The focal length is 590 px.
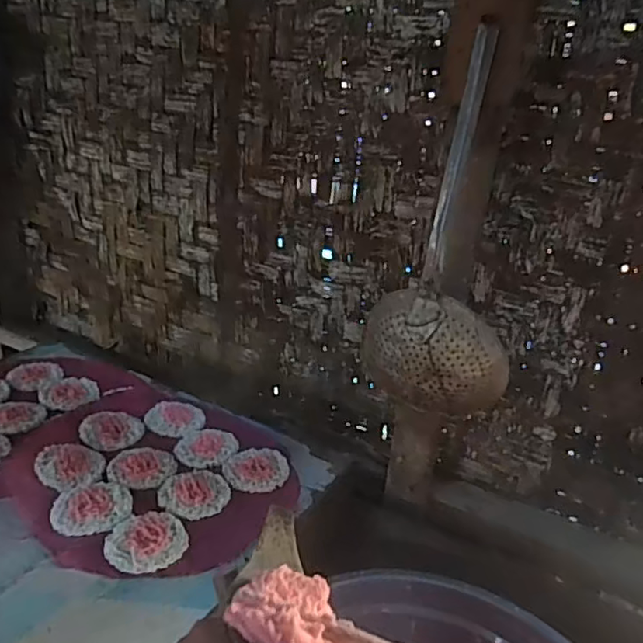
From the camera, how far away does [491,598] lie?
2.220ft

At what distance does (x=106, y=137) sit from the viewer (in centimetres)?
107.5

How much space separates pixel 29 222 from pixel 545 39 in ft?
3.489

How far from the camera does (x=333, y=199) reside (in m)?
0.893

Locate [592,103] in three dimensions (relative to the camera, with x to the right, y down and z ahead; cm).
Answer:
(33.3, -26.7, 72.2)

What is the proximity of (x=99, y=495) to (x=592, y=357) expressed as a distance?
65.8 centimetres

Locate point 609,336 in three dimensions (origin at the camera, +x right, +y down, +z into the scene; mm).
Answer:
(388, 20, 792)

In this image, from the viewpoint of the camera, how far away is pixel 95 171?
1111mm

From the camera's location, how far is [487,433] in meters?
0.915

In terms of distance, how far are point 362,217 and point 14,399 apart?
57.0 centimetres

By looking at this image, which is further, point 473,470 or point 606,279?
point 473,470

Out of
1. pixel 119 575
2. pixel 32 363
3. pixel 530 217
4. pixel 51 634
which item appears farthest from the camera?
pixel 32 363

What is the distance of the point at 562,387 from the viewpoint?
0.842 m

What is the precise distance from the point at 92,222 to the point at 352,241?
0.564 meters

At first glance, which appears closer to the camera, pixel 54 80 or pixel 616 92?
pixel 616 92

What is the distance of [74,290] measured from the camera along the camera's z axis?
1.258 m

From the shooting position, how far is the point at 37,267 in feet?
4.228

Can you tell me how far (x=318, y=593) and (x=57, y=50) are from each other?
1087 mm

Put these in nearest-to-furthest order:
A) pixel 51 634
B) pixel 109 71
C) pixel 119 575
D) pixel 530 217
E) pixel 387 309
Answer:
pixel 51 634
pixel 119 575
pixel 387 309
pixel 530 217
pixel 109 71

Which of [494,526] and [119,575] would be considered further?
[494,526]

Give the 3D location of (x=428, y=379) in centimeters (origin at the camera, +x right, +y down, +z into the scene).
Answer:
(12.7, 6.9, 70.0)

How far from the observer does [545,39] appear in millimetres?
723

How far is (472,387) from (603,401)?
25.1 cm
